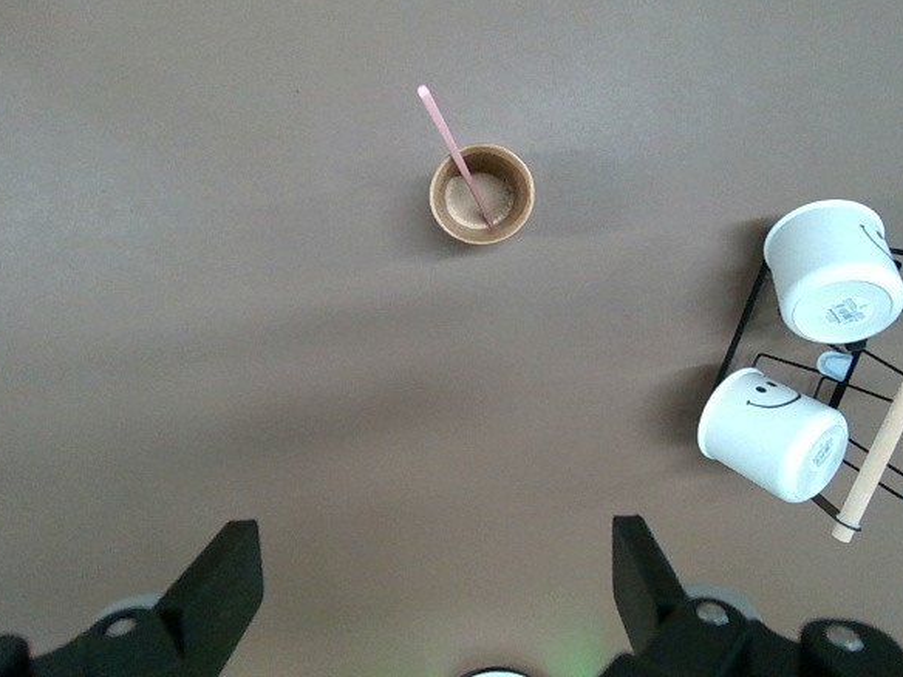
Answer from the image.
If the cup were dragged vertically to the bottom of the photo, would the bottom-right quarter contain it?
yes

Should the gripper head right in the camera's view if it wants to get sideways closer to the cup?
yes

